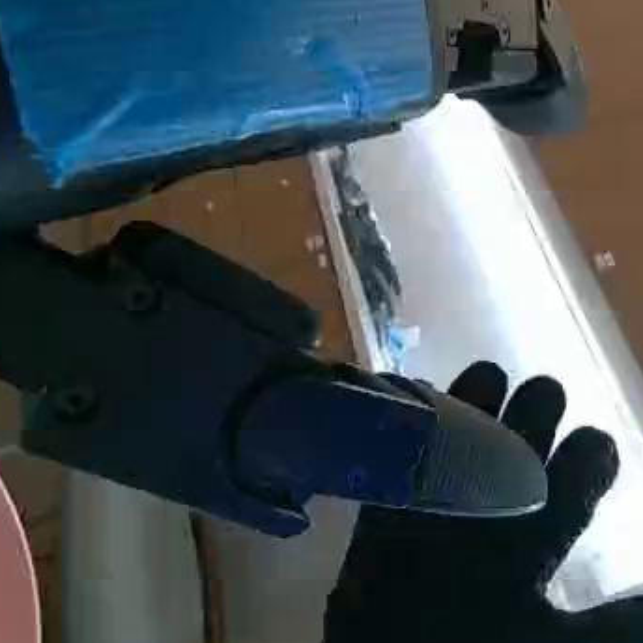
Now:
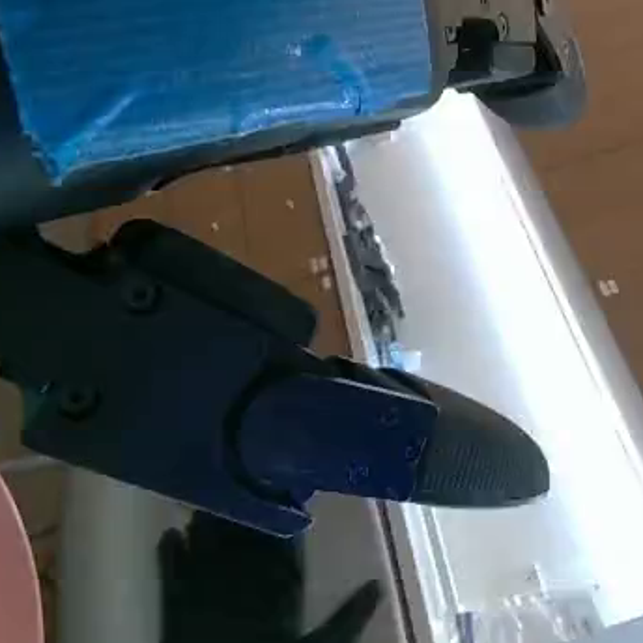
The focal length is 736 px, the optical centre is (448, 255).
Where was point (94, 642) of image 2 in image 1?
[101, 621]
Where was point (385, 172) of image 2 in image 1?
[381, 150]
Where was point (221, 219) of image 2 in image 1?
[216, 198]
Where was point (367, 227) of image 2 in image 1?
[362, 203]
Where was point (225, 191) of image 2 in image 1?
[219, 171]
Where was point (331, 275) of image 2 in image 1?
[328, 254]
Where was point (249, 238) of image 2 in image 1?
[245, 218]
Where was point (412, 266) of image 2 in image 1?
[408, 240]
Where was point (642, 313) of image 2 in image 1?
[639, 285]
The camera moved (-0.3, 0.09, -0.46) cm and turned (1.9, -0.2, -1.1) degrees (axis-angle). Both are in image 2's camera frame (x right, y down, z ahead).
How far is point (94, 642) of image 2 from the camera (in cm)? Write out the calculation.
Match in image 1: (101, 621)
Lens distortion: small
With the camera's turn undone = (101, 621) rotated by (-1.9, 0.2, 1.1) degrees = (91, 644)
Shift in x = 91 - 94 = -3 px, too small to triangulate
Estimated depth: about 116.0 cm
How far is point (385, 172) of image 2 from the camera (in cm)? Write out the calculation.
Match in image 1: (381, 150)
Lens distortion: small
With the camera's turn undone = (381, 150) rotated by (-1.9, 0.2, 1.1) degrees = (386, 174)
Shift in y = 174 - 172 = 2 px, too small to triangulate
Estimated depth: about 319.9 cm
